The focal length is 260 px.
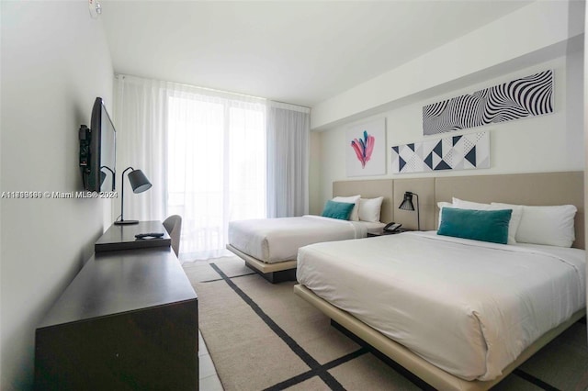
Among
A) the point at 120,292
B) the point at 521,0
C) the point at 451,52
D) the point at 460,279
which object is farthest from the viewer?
the point at 451,52

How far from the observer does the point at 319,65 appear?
3395 millimetres

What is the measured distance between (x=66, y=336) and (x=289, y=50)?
317cm

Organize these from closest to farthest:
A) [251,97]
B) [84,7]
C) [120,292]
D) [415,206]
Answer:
[120,292] → [84,7] → [415,206] → [251,97]

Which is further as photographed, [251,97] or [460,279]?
[251,97]

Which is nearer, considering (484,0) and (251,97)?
(484,0)

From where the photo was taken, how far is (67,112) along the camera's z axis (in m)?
1.40

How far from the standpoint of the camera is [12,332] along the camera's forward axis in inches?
31.6

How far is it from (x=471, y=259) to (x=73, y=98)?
275cm

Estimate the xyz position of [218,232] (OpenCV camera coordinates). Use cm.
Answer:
(-129, 63, 434)

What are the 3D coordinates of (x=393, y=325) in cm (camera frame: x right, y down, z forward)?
(54, 70, 137)

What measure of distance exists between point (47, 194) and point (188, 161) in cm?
312

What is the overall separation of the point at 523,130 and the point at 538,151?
0.26 metres

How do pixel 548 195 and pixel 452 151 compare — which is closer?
pixel 548 195

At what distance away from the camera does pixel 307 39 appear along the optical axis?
2.79m

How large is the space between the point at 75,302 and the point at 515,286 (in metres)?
1.95

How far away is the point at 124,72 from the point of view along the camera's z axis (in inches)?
142

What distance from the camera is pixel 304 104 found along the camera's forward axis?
5043mm

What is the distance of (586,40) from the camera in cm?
140

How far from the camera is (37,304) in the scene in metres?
0.99

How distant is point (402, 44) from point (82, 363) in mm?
3581

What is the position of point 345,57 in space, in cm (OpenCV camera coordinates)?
(65, -172, 319)

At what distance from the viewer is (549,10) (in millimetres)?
2135
